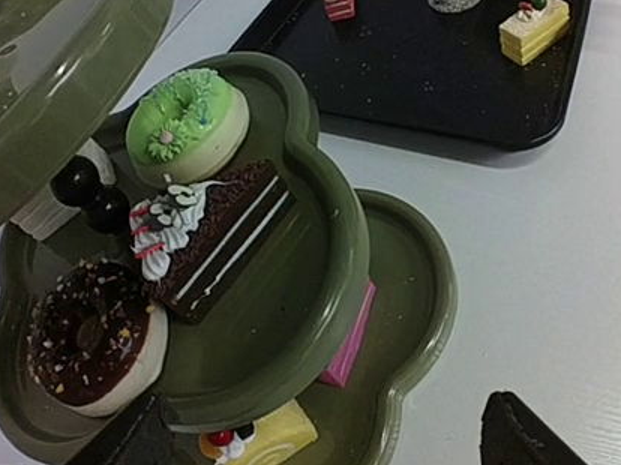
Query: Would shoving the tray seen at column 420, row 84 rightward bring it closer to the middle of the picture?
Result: no
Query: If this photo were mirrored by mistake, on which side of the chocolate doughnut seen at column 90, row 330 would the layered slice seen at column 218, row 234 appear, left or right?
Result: left
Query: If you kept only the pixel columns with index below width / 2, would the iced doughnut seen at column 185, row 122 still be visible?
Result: yes
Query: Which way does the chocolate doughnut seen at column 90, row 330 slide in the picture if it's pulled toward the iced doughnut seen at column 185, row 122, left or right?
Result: right
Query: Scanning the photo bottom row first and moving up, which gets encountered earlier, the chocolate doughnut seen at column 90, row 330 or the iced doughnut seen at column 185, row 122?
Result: the chocolate doughnut
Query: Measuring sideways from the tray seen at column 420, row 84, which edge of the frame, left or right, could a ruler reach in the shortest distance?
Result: right
